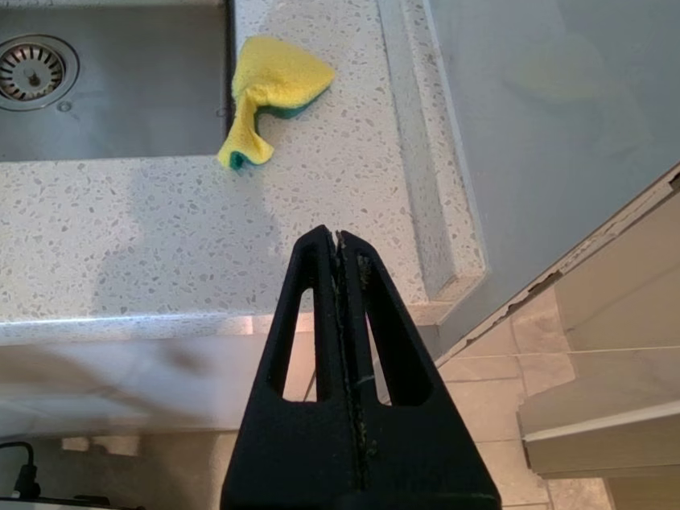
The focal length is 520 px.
* **the surface at column 557, row 467 farther than the surface at column 575, row 163 by:** 645mm.
* **farther of the surface at column 150, row 122 and the surface at column 72, row 472:** The surface at column 72, row 472.
* **depth at the surface at column 444, row 181:** 303mm.
